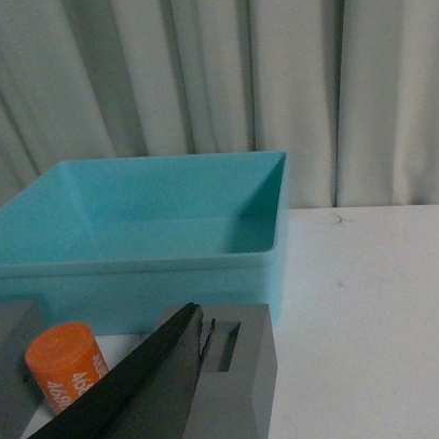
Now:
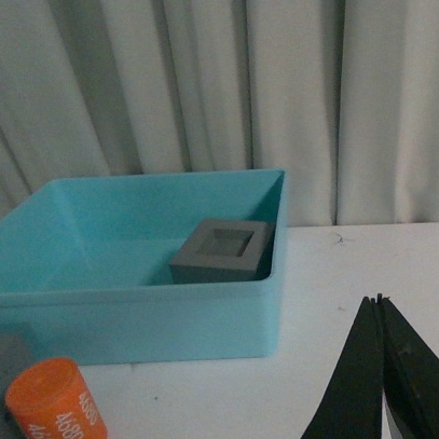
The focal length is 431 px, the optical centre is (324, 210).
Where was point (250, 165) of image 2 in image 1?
[253, 148]
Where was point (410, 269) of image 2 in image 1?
[407, 248]
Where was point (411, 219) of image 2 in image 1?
[409, 201]
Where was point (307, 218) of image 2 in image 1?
[308, 200]
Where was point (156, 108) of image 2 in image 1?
[162, 91]
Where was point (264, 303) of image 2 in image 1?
[267, 274]
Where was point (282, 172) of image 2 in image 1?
[283, 154]
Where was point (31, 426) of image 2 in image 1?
[50, 383]
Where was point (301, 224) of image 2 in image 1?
[301, 206]
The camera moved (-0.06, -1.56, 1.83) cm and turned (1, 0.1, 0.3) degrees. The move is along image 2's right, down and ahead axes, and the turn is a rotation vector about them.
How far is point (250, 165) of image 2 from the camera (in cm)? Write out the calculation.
Same point in image 1: (253, 148)
Lens distortion: small
Corrected for the turn = (253, 148) rotated by (-1, -0.1, -0.3) degrees = (252, 156)
Disparity in y = 156 − 165 = -9 px, too small to triangulate
Depth ≈ 58.7 cm
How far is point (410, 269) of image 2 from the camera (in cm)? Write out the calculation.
Same point in image 1: (407, 248)
Lens distortion: small
Corrected for the turn = (407, 248) rotated by (-1, -0.1, -0.3) degrees = (407, 255)
Disparity in y = 255 − 269 = -14 px
Pixels from centre = 255 − 210 = 45 px
Depth = (focal length × move down − pixels from centre × move ahead) ÷ disparity = (431 × (-1.56) − 45 × 1.83) ÷ (-14) = (-672.36 − 82.35) ÷ (-14) = -754.71 ÷ (-14) = 53.9 cm
